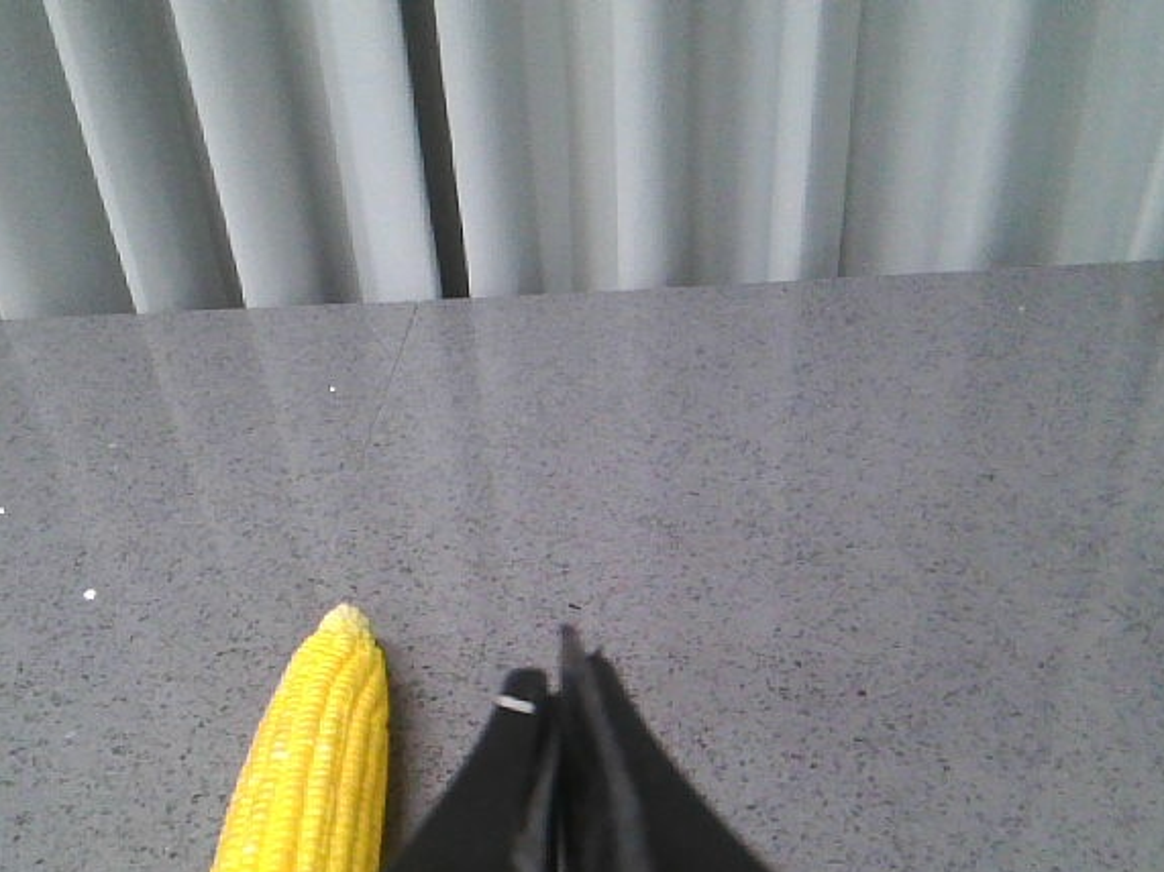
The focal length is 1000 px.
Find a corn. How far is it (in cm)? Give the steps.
Position in the image: (304, 815)
Endpoints: (238, 782), (382, 827)
Apparent size = sqrt((382 - 238)^2 + (827 - 782)^2) = 151 px
Real size ≈ 4.8 cm
Depth = focal length * real size / apparent size = 1000 * 4.8 / 151 = 31.8 cm
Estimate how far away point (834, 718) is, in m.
0.385
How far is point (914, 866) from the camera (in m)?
0.330
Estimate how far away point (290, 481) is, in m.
0.557
